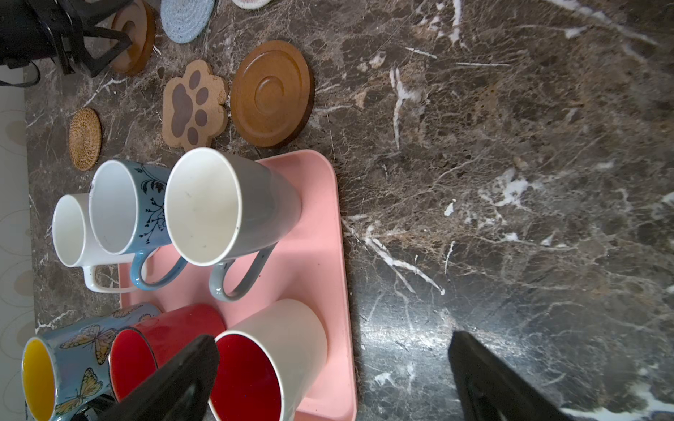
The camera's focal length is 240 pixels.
point x=79, y=142 distance from viewpoint (inches):
17.1
point x=191, y=315 camera depth (inches):
11.3
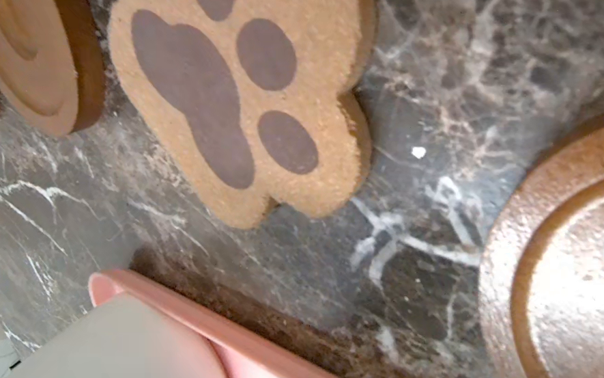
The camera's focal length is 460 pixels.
point x=598, y=357 distance from viewpoint (inches):
3.9
point x=532, y=47 camera depth (inches):
3.5
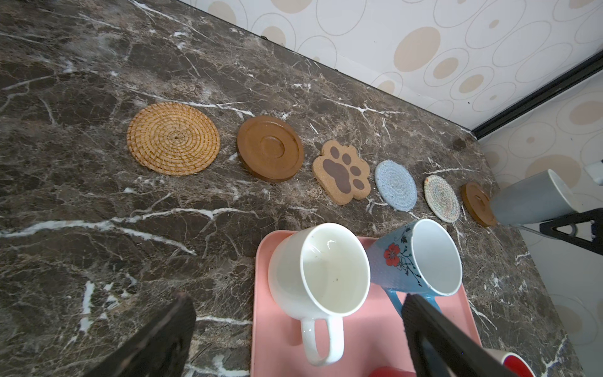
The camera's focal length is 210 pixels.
point x=415, y=65 distance from viewpoint (inches):
22.0
point x=273, y=318 camera depth (inches):
9.7
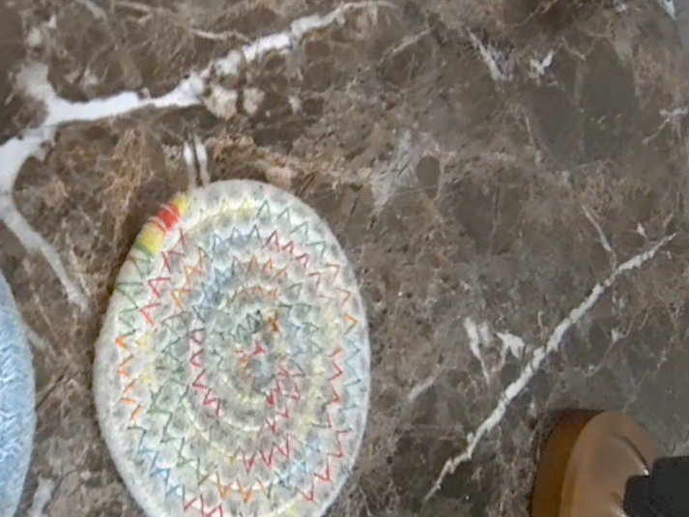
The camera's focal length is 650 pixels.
point x=560, y=310 distance from viewpoint (inches):
14.2
point x=679, y=124 camera depth (inches):
19.9
